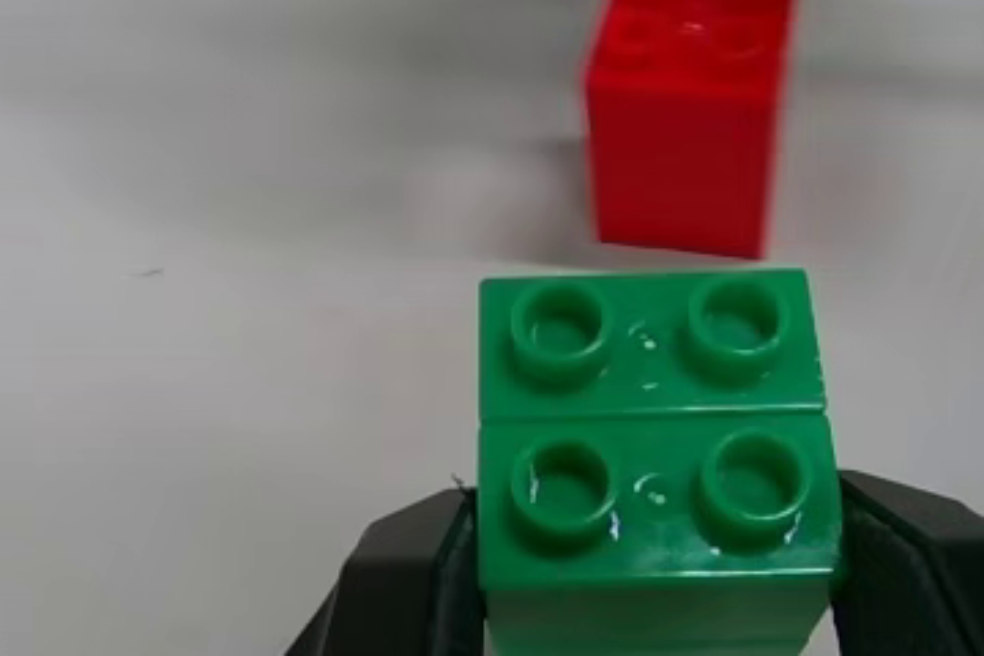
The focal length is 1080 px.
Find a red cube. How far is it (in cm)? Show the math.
Pixel: (692, 102)
Opposite edges: (584, 88), (779, 112)
Size in the image = √((779 - 584)² + (112 - 88)²) = 196 px
Real size ≈ 3.0 cm
Distance from the camera = focal length · real size / size in the image = 1080 · 3.0 / 196 = 16.5 cm
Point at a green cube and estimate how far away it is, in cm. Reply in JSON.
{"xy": [654, 474], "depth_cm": 9.5}
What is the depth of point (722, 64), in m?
0.165
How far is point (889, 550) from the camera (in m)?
0.084
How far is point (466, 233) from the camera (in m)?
0.197
